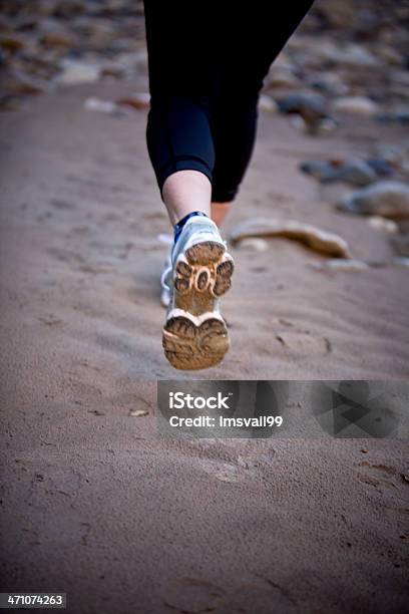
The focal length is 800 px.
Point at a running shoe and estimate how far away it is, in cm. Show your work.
Location: (196, 296)
Opposite edges: (192, 368), (202, 218)
Size in pixels = √((202 − 192)² + (368 − 218)²) = 150 px
Real size ≈ 21.7 cm
Depth = focal length × real size / size in pixels = 800 × 21.7 / 150 = 115.7 cm
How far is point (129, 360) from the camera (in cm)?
138.7
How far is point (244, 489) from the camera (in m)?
1.13
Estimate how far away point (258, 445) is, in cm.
122.0
